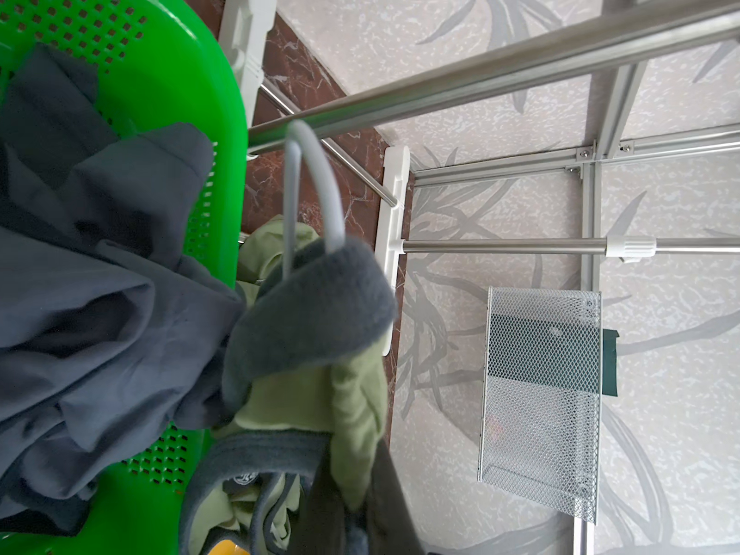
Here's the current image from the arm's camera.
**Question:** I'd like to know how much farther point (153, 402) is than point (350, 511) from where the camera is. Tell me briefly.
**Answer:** Something like 3.3 in.

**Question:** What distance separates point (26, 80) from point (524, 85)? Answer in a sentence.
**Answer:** It's about 11.7 in.

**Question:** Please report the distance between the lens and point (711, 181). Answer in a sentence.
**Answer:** I'd say 22.7 in.

